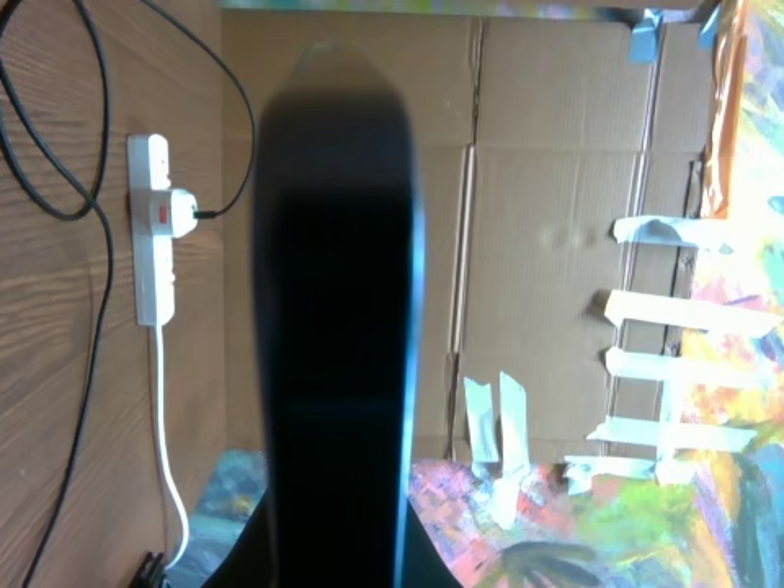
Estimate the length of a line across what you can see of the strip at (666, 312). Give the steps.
Actual size: about 32.4 cm
Endpoints: (607, 306), (775, 325)
Size in pixels = sqrt((775 - 607)^2 + (325 - 306)^2) = 169 px
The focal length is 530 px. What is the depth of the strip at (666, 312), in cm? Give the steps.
Distance = focal length * actual size / size in pixels = 530 * 32.4 / 169 = 101.6 cm
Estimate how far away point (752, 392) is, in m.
1.017
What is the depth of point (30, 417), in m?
0.390
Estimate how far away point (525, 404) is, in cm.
102.8
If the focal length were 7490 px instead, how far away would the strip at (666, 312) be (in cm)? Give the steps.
Distance = focal length * actual size / size in pixels = 7490 * 32.4 / 169 = 1436.0 cm
